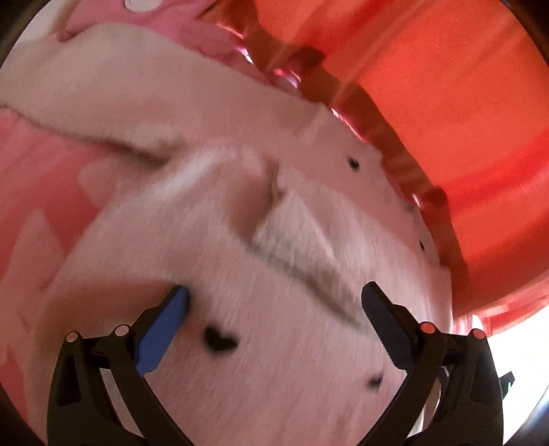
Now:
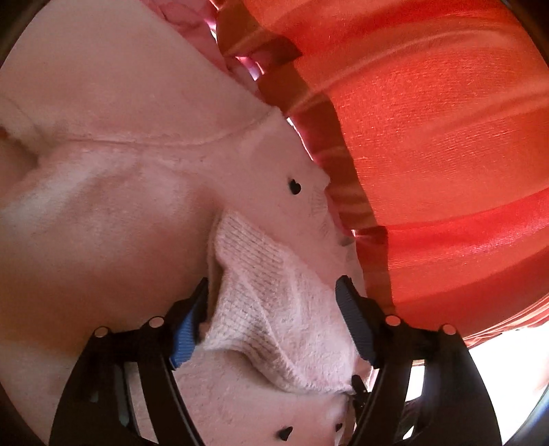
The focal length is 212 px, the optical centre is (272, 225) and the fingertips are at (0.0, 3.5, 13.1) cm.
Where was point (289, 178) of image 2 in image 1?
[348, 158]
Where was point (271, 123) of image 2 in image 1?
[320, 117]
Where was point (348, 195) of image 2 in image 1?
[401, 164]
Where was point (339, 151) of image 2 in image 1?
[381, 127]
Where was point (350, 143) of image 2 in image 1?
[388, 118]
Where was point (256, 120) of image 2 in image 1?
[308, 116]
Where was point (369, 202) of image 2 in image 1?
[420, 167]
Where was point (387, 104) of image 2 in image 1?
[405, 74]
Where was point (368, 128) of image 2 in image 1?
[397, 100]
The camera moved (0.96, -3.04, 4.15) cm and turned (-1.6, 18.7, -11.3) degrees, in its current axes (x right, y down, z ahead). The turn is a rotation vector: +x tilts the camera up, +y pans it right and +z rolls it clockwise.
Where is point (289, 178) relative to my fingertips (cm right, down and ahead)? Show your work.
Match in image 1: (348, 158)
Lens distortion: too large to triangulate
Depth ≈ 21.8 cm
Right of the camera ≈ 1.7 cm
Down from the camera ≈ -5.0 cm
Offset = (right, down, depth) - fingertips = (1.7, -5.0, 21.8) - (0.0, 3.5, 13.1) = (1.7, -8.5, 8.7) cm
Would closing now pinch that exact spot? no
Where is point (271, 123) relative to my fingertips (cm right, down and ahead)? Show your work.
Match in image 1: (320, 117)
Lens distortion: too large to triangulate
Depth ≈ 19.6 cm
Right of the camera ≈ -0.1 cm
Down from the camera ≈ -10.3 cm
Offset = (right, down, depth) - fingertips = (-0.1, -10.3, 19.6) - (0.0, 3.5, 13.1) = (-0.1, -13.8, 6.5) cm
Would closing now pinch that exact spot? no
